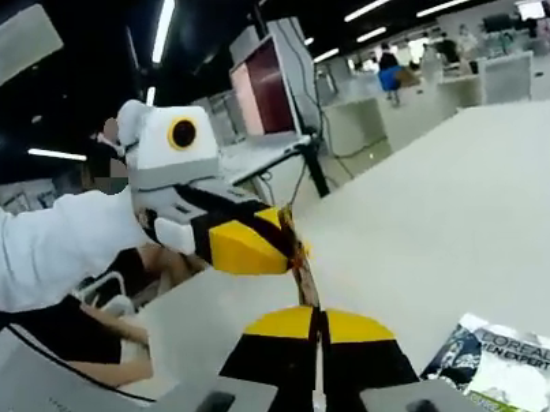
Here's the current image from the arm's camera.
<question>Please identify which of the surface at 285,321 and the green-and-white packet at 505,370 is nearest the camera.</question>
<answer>The surface at 285,321</answer>
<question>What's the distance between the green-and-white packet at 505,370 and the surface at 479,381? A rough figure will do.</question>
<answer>21 mm</answer>
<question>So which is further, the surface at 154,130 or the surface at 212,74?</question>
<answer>The surface at 212,74</answer>
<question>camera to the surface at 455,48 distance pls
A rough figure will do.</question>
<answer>3224 mm</answer>
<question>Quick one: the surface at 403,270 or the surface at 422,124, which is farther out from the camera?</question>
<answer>The surface at 422,124</answer>
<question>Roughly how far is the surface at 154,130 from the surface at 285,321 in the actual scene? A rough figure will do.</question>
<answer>177 mm</answer>
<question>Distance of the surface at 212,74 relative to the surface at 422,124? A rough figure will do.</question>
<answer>3458 mm</answer>
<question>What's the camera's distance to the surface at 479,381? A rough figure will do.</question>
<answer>137 mm</answer>
